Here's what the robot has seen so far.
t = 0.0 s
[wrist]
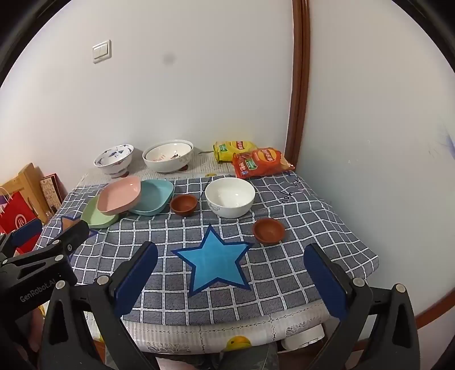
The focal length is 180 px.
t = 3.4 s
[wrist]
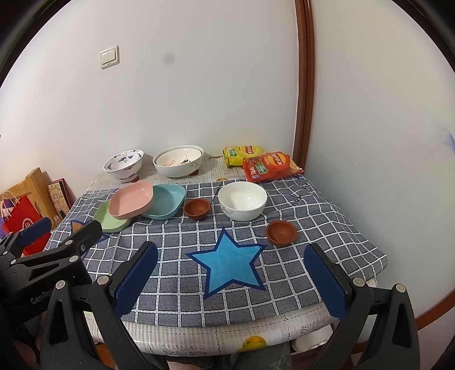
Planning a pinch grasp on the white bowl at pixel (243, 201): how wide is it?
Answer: 11.9 centimetres, roughly.
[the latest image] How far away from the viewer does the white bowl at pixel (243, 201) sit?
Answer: I'd estimate 47.9 centimetres.
